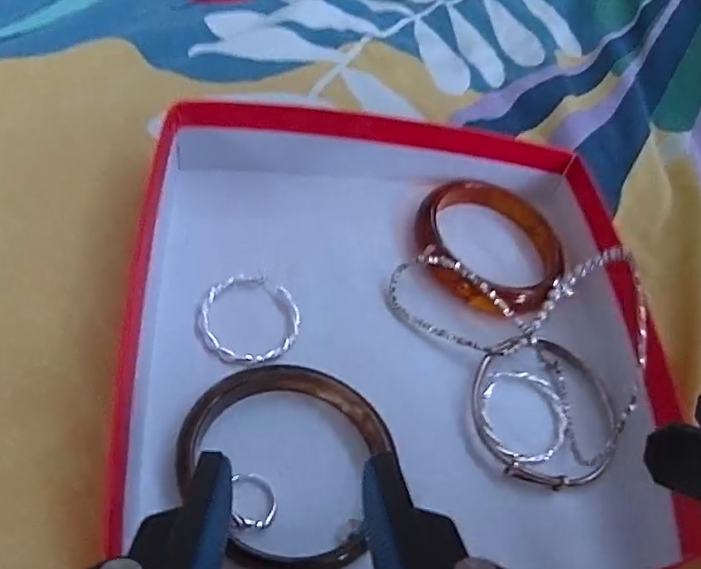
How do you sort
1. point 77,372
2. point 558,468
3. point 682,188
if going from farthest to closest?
1. point 682,188
2. point 558,468
3. point 77,372

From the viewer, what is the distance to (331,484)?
182mm

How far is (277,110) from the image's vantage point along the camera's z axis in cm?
24.1

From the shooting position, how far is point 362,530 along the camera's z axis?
0.17m

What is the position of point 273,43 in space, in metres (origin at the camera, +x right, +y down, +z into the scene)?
(-0.046, -0.156, 0.331)

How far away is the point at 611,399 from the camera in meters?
0.23

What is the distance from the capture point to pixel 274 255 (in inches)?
9.32

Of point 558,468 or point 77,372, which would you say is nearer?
point 77,372

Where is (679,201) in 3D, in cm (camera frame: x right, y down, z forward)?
(21.3, -5.6, 31.2)

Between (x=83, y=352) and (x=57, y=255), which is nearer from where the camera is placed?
(x=83, y=352)

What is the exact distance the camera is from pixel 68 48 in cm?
29.9

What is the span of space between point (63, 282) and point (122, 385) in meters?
0.08

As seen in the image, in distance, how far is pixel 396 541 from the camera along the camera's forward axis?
87 millimetres

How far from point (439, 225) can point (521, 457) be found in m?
0.12

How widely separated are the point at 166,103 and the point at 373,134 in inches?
4.56

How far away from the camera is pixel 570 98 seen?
35.3 centimetres

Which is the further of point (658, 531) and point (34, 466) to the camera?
point (658, 531)

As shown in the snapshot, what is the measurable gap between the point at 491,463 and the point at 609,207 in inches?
7.09

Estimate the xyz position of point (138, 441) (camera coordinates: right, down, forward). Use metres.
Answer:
(-0.069, 0.052, 0.169)

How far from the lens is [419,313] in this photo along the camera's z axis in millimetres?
236

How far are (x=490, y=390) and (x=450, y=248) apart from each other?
0.242 ft

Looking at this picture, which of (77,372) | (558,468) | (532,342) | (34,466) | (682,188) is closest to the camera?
(34,466)

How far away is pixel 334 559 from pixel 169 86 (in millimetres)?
257
